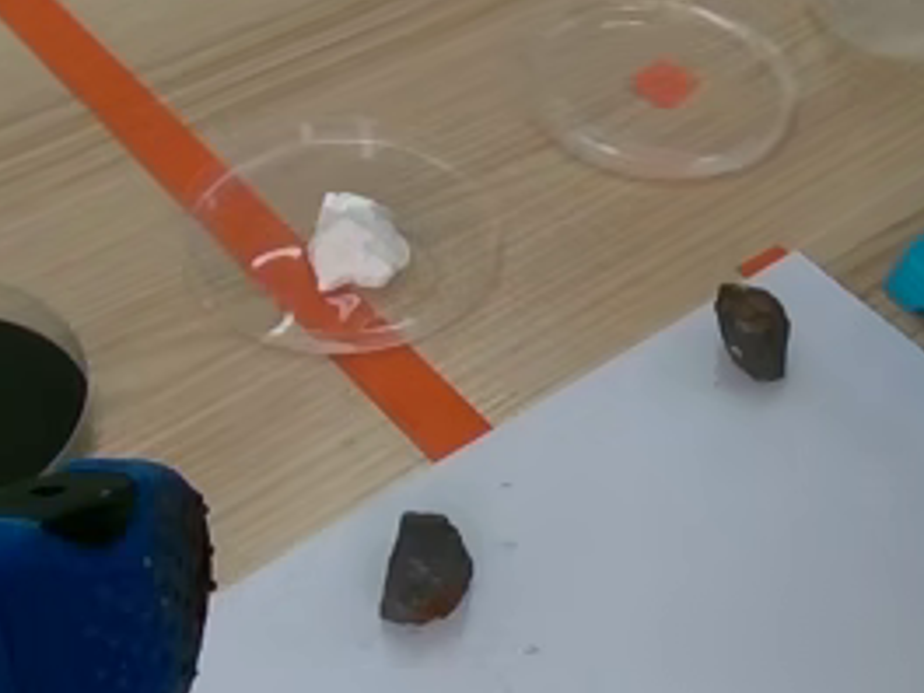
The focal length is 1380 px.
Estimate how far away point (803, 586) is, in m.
0.346
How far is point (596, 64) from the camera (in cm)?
46.9
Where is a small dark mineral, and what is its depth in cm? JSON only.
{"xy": [432, 568], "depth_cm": 31.8}
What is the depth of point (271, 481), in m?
0.349
